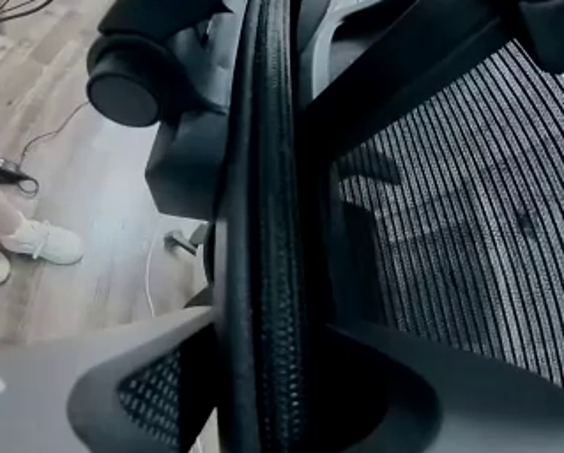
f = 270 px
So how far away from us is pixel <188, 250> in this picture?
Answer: 100.1 cm
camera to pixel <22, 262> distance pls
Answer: 61.7 cm
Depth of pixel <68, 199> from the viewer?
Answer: 74.6 cm
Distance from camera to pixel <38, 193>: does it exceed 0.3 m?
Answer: Yep
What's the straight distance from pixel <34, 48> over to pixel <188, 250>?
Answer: 109.5 cm
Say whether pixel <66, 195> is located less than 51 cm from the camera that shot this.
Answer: Nope
